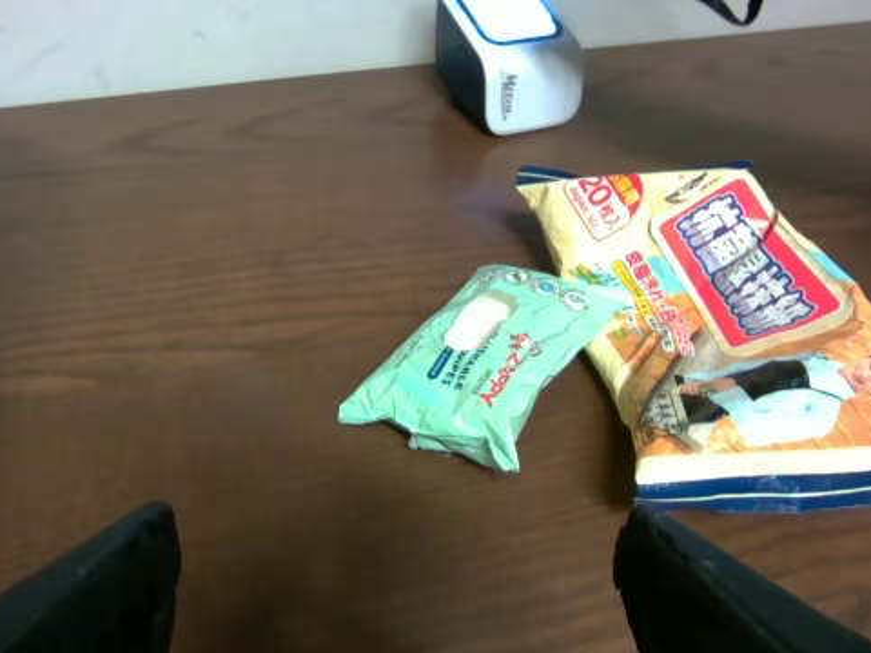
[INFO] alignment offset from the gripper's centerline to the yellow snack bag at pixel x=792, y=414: 0.142 metres to the right and 0.047 metres down
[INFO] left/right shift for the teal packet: 0.026 metres to the right
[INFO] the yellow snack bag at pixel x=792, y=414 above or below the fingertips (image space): above
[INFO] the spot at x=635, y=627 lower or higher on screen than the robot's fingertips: lower
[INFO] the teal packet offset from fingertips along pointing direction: 0.140 metres
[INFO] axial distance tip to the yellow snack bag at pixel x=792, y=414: 0.103 metres
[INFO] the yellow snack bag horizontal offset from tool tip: 0.142 metres to the right
